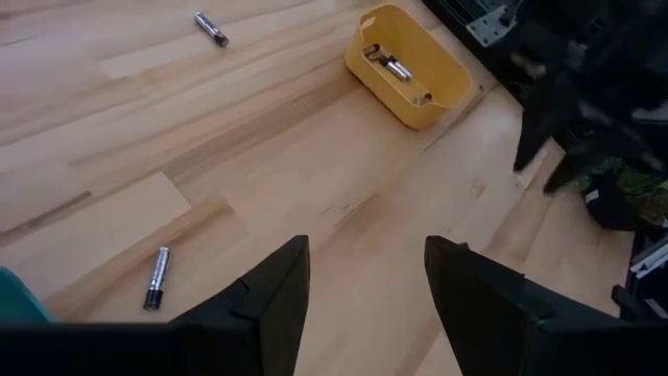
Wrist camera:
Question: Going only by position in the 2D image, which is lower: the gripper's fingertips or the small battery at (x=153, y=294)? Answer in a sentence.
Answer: The small battery at (x=153, y=294) is lower in the 2D image.

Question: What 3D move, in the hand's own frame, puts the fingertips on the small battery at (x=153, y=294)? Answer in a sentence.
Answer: Move 5.4 inches to the left, 3.6 inches down and 3.8 inches forward.

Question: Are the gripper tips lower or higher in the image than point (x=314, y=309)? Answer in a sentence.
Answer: The gripper tips are higher in the image.

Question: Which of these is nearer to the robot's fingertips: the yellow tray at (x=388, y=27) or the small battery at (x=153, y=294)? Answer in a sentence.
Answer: I'd say the small battery.

